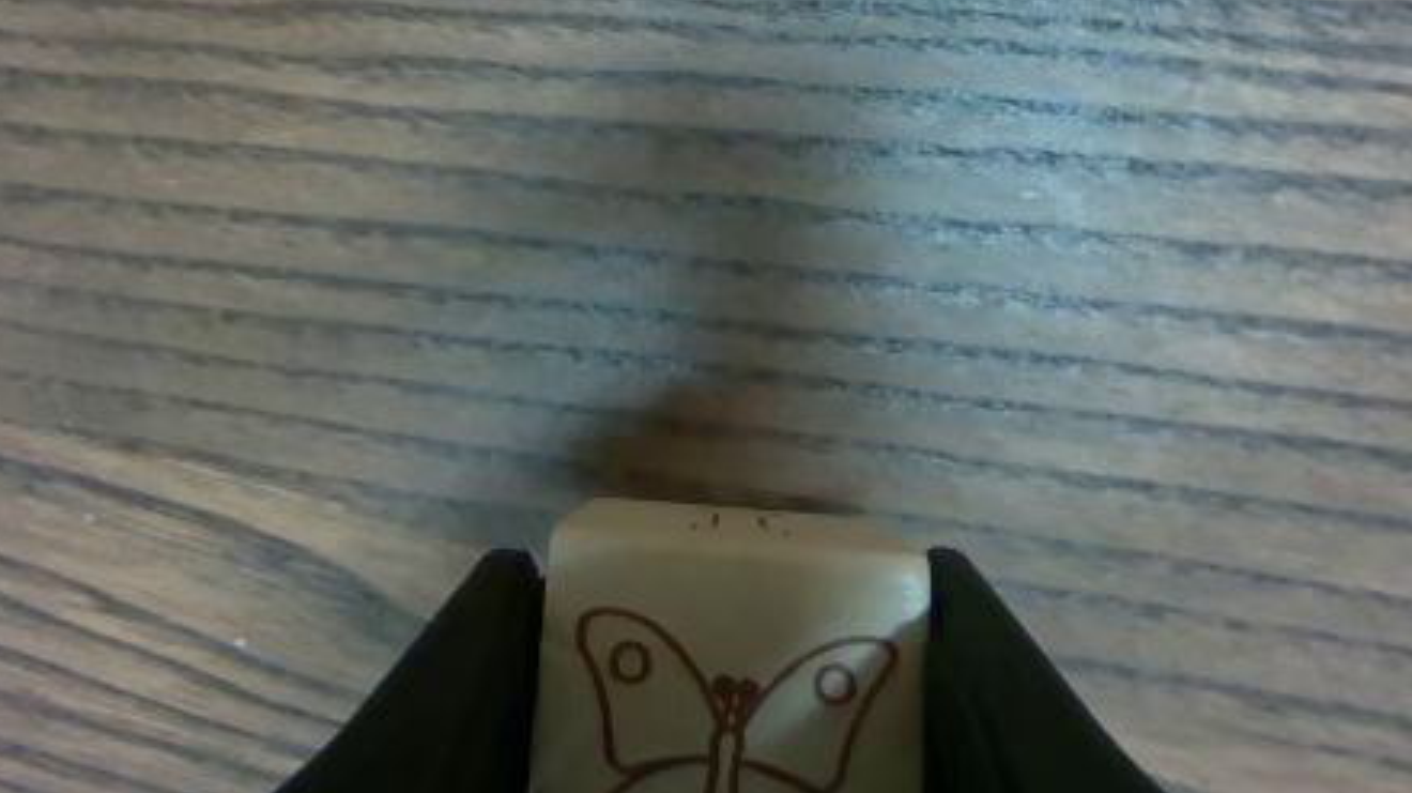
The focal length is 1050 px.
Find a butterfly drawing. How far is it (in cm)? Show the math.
Position in the image: (730, 746)
Edges: (601, 714), (864, 714)
Span in pixels = 864 − 601 = 263 px
True span ≈ 2.0 cm
Depth = focal length × true span ÷ span in pixels = 1050 × 2.0 ÷ 263 = 8.0 cm
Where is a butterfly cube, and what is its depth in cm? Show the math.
Position in the image: (736, 614)
Edges: (544, 659), (919, 677)
Span in pixels = √((919 − 544)² + (677 − 659)²) = 375 px
True span ≈ 2.9 cm
Depth = focal length × true span ÷ span in pixels = 1050 × 2.9 ÷ 375 = 8.1 cm
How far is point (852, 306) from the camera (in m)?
0.128
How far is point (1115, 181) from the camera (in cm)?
12.6
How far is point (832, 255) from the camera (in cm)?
12.8
